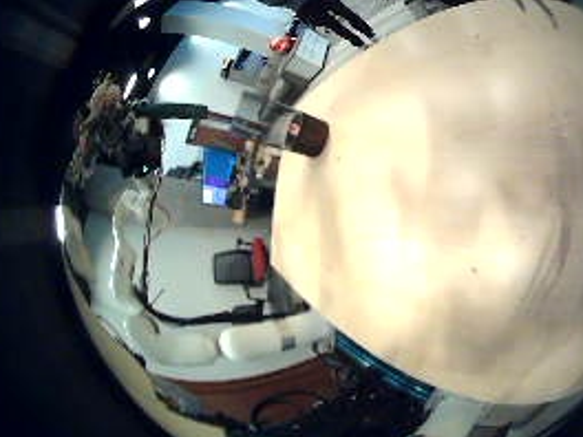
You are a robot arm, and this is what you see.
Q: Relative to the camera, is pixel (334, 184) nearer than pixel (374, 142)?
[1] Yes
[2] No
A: 2
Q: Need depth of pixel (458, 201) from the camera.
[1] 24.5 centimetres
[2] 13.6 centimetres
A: 2
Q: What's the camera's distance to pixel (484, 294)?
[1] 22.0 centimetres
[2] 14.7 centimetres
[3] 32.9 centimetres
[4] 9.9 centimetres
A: 4
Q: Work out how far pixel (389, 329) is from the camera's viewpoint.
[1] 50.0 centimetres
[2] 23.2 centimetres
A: 2
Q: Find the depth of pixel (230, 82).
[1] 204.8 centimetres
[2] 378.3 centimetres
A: 2
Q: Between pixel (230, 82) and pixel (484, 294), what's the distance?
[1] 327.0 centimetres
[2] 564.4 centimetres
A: 2
